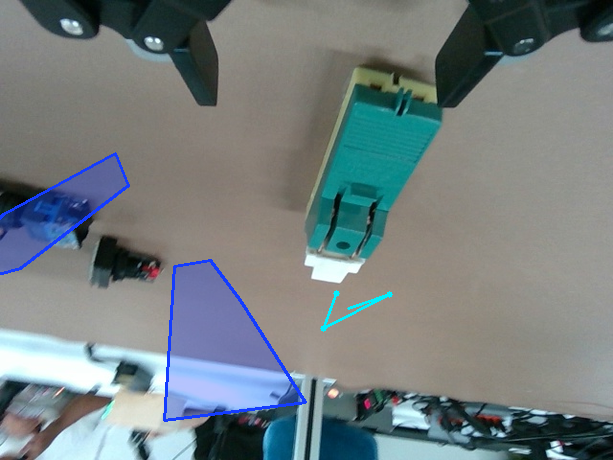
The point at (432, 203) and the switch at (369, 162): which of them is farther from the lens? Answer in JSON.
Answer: {"value": "point at (432, 203)"}
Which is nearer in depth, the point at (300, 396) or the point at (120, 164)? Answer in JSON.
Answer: {"value": "point at (120, 164)"}
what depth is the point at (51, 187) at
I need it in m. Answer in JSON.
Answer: {"value_m": 0.295}
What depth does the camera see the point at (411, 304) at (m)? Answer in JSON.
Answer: {"value_m": 0.397}
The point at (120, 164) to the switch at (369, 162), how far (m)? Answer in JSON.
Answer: {"value_m": 0.179}
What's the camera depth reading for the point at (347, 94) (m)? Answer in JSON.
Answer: {"value_m": 0.185}
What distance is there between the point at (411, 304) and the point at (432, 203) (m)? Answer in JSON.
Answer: {"value_m": 0.171}
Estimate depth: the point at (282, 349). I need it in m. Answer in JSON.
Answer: {"value_m": 0.582}
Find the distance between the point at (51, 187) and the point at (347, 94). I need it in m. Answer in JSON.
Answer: {"value_m": 0.252}
